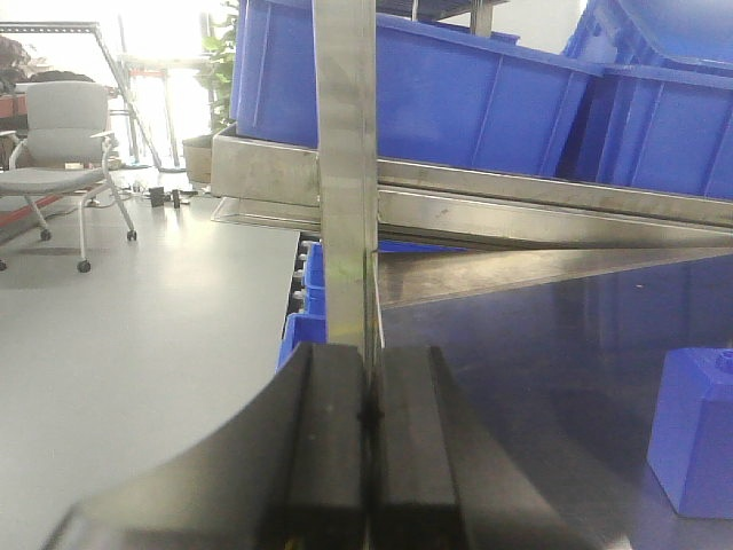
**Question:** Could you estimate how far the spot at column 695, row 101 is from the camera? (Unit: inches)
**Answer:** Its depth is about 26.8 in.

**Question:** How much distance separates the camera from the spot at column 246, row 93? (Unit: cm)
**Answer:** Around 66.4 cm.

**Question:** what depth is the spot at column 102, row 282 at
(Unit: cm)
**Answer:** Approximately 232.0 cm.

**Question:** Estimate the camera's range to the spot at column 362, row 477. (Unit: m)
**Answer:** Approximately 0.079 m.

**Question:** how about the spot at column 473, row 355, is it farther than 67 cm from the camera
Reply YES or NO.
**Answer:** NO

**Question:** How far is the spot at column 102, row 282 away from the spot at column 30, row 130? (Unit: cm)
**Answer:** Roughly 95.2 cm in a straight line.

